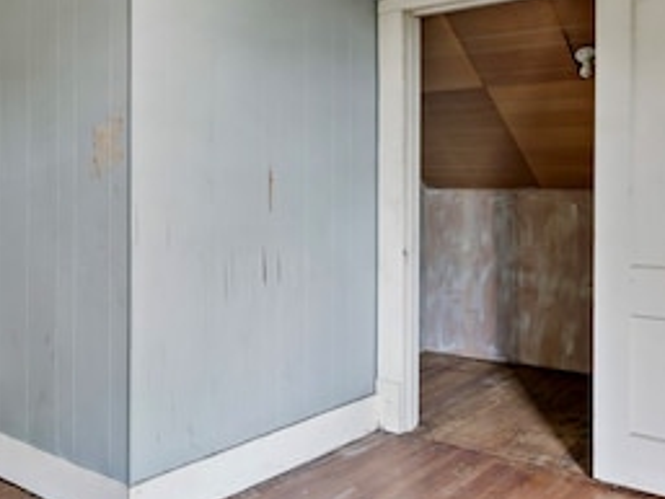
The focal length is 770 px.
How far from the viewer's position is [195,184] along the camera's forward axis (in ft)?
9.10

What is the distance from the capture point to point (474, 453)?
3.67 m

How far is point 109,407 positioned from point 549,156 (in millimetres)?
3489

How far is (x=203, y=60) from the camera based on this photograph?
278cm

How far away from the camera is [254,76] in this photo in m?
3.04

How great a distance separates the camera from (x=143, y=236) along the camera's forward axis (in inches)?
101

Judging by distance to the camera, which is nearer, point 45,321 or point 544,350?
point 45,321

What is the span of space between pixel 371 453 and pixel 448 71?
228 centimetres

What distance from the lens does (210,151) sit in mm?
2840

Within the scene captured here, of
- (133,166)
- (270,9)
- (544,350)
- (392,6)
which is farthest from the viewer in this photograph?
(544,350)

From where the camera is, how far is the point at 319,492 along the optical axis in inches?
121

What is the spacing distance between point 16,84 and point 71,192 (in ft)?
1.83

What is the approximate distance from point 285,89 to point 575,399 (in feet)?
8.58

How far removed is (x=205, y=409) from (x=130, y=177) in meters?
0.93

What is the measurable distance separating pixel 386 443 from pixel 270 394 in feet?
2.53

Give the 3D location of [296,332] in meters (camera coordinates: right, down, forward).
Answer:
(-0.18, 0.35, 3.35)

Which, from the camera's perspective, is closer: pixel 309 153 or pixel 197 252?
pixel 197 252

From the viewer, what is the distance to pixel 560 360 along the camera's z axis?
5.47 metres

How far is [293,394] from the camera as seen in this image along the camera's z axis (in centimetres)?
334

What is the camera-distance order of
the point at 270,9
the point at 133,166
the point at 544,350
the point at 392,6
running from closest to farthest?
the point at 133,166 → the point at 270,9 → the point at 392,6 → the point at 544,350

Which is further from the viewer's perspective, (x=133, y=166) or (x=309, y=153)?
(x=309, y=153)

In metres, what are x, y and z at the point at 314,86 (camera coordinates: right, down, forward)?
(-0.10, -0.71, 3.40)

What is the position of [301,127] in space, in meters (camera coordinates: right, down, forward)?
(-0.15, -0.52, 3.33)
